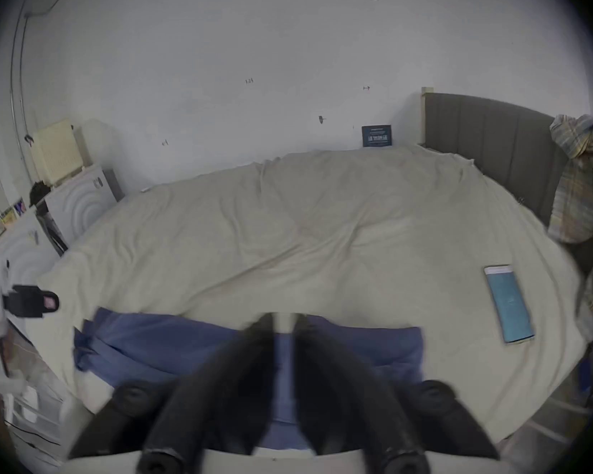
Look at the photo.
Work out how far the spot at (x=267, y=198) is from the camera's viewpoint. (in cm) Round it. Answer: Approximately 63 centimetres
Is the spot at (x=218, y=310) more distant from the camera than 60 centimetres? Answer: Nope
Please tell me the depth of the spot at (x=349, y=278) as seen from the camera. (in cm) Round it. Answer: Approximately 34 centimetres
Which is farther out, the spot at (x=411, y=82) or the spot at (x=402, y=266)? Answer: The spot at (x=411, y=82)
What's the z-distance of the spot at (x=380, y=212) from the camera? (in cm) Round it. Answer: Approximately 47 centimetres
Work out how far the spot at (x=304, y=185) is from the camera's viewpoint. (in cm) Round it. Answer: Approximately 66 centimetres
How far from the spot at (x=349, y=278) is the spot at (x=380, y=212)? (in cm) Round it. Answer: Approximately 21 centimetres
